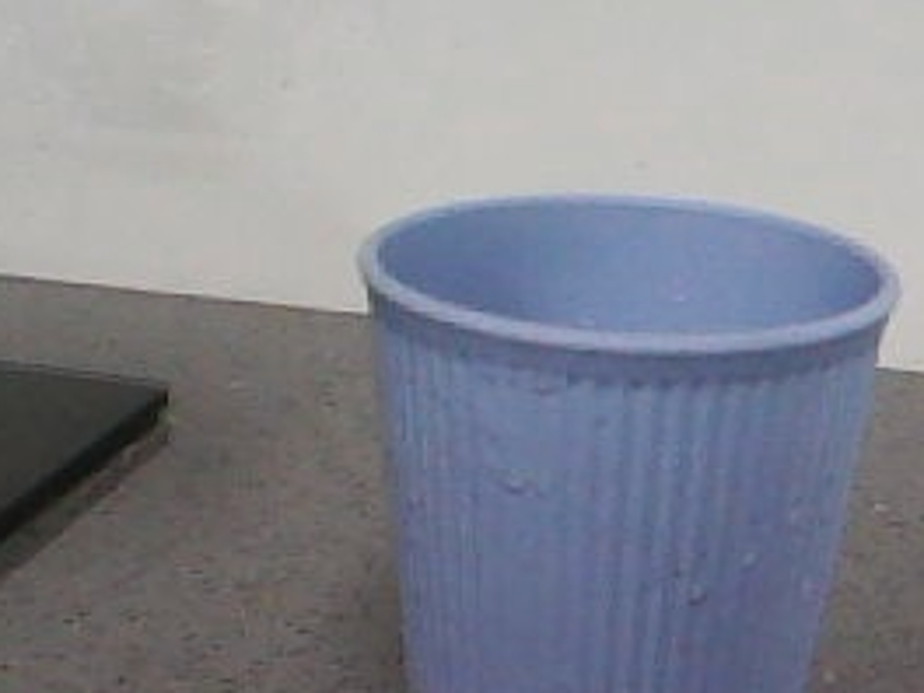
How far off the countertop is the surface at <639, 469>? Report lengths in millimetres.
90 mm.
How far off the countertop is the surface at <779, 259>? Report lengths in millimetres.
102 mm.
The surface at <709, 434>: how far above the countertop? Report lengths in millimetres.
95 mm.
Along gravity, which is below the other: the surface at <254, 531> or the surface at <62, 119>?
The surface at <254, 531>.
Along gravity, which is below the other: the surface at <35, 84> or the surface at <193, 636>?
The surface at <193, 636>.
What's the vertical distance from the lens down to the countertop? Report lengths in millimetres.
180 mm.
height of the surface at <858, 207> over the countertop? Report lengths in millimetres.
53 mm.
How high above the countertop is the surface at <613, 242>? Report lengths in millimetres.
100 mm.
